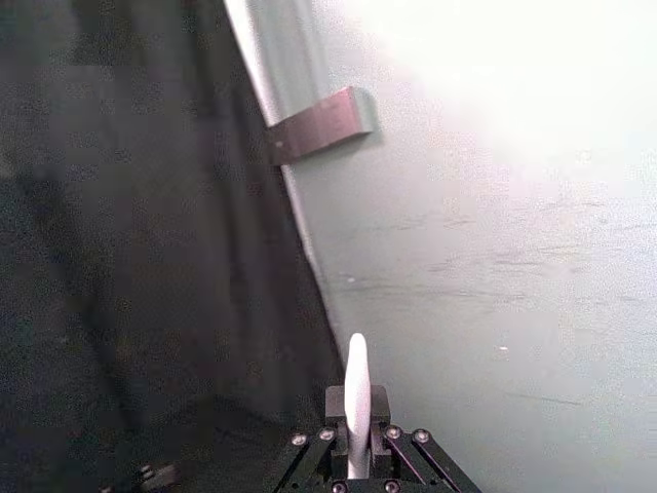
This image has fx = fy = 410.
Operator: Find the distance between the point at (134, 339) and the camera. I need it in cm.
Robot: 85.1cm
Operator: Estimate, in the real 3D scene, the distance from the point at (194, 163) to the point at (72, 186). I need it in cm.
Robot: 24.0cm
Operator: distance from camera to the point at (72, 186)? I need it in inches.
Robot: 30.4in
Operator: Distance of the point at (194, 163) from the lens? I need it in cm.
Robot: 89.1cm
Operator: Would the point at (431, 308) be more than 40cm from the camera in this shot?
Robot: yes
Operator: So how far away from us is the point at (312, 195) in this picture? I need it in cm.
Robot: 94.1cm
